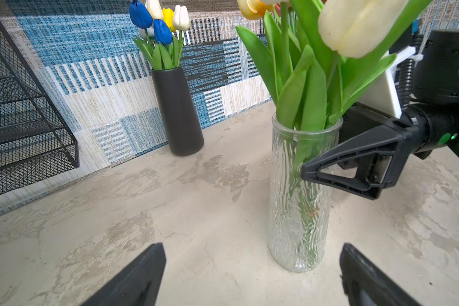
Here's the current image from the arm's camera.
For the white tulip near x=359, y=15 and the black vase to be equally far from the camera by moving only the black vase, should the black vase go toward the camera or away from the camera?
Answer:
toward the camera
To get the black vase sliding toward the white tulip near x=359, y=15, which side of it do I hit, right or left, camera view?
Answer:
left
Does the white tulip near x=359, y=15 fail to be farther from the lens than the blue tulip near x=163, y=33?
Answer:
yes
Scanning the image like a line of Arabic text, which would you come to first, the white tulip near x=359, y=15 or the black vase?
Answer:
the white tulip
